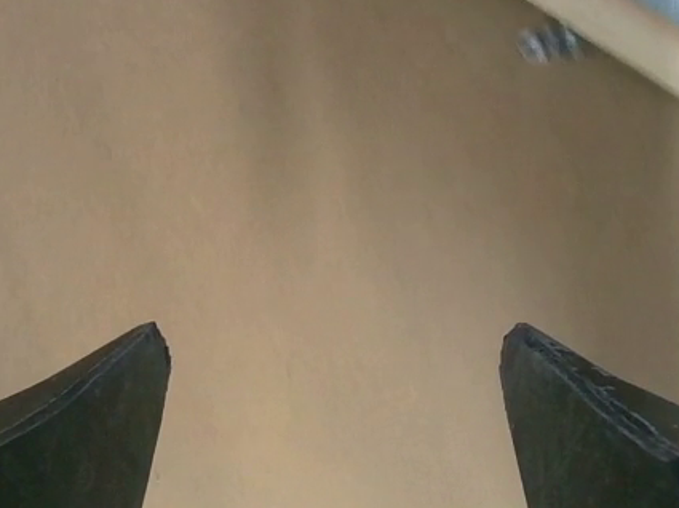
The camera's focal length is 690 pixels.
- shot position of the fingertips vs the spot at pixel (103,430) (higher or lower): higher
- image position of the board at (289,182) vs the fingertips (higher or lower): higher
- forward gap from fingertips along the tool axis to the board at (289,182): 3.9 inches
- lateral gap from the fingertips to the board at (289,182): left by 0.6 inches
